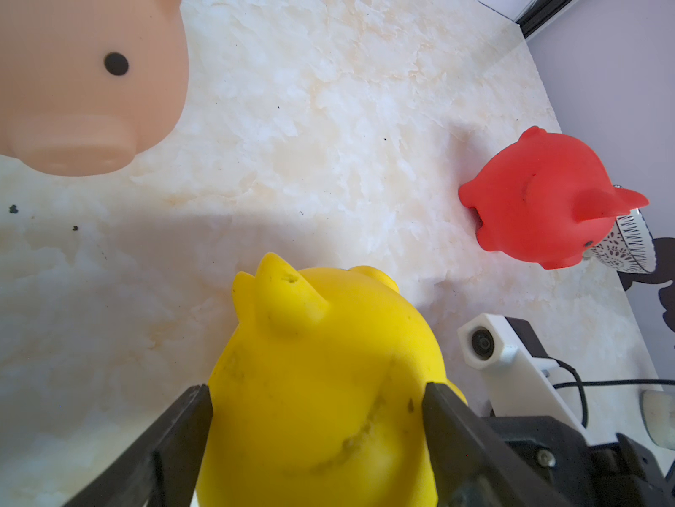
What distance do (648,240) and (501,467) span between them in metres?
0.546

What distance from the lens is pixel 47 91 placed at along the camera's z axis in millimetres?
81

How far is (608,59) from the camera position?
1.788 feet

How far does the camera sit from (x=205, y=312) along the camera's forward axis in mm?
159

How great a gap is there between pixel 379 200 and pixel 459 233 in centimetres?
10.6

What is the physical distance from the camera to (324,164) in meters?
0.231

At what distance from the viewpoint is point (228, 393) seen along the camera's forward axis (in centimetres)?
8.8

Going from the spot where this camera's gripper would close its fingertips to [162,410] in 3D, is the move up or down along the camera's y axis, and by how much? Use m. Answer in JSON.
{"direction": "down", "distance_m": 0.028}

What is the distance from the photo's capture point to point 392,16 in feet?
1.118

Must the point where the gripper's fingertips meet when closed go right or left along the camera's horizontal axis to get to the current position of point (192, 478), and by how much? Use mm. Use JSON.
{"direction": "left", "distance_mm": 36}

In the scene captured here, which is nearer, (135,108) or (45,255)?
(135,108)

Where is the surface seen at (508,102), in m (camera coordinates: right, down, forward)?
(0.261, -0.220, 0.454)

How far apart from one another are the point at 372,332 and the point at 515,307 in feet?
0.982

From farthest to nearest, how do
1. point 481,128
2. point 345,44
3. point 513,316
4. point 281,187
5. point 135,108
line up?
point 481,128, point 513,316, point 345,44, point 281,187, point 135,108

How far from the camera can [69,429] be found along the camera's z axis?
0.119 metres

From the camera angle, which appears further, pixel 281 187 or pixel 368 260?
pixel 368 260

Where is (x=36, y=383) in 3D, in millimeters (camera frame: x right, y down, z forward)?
(-134, 54, 116)

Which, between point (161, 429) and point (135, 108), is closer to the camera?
point (161, 429)

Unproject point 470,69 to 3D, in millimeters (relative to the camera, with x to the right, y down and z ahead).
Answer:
(188, -247, 414)

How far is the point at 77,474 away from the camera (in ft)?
0.387

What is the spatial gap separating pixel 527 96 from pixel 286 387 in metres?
0.603

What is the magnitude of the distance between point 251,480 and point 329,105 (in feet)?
0.825

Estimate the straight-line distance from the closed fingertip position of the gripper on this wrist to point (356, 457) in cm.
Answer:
2.1

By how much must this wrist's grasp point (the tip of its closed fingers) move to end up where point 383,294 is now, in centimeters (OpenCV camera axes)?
(2.5, -3.3, 1.2)

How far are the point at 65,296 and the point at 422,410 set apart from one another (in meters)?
0.165

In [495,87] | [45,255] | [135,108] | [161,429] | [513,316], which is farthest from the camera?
[495,87]

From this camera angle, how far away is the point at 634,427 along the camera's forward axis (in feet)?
1.357
